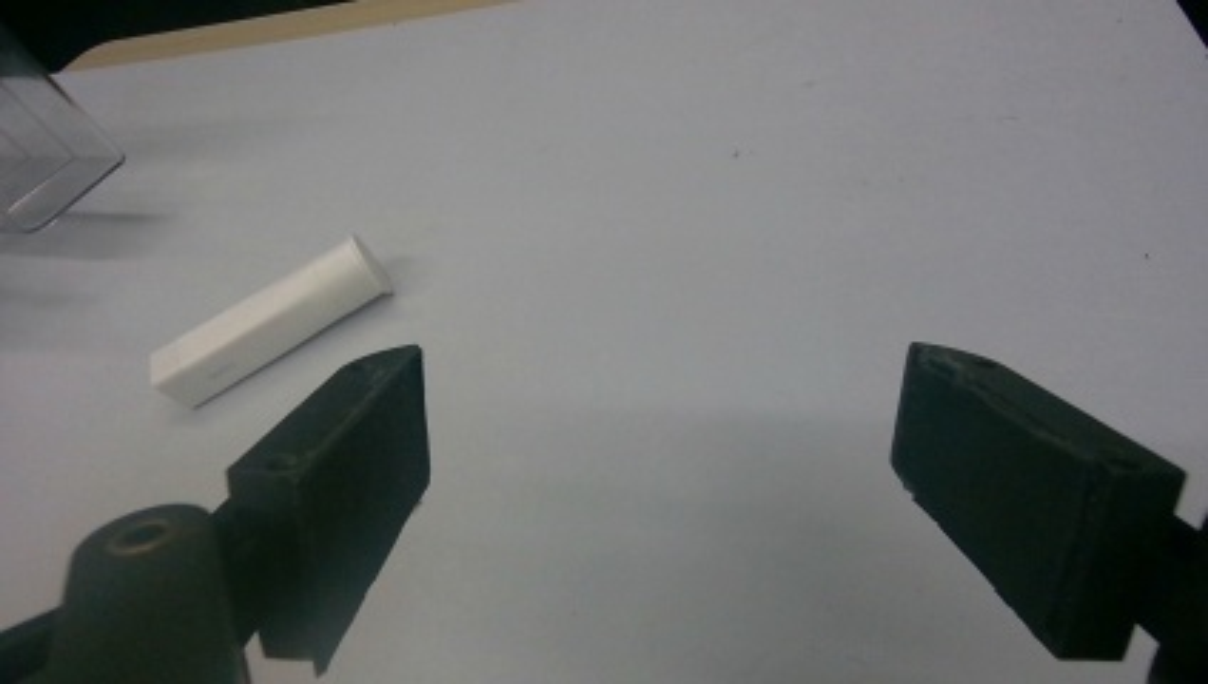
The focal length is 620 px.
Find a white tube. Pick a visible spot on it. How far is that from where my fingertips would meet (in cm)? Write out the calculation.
Where the fingertips would meet: pixel (651, 377), depth ≈ 11.2 cm
White tube: pixel (272, 337), depth ≈ 23.0 cm
Forward = object depth − fingertip depth = 23.0 − 11.2 = 11.8 cm
Right of the fingertips ≈ -13.2 cm
Down from the fingertips ≈ -0.8 cm
Total distance = √(forward² + right² + down²) = √(11.8² + (-13.2)² + (-0.8)²) = 17.7 cm
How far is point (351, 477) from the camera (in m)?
0.074
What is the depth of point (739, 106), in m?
0.271
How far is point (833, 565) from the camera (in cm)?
15.2
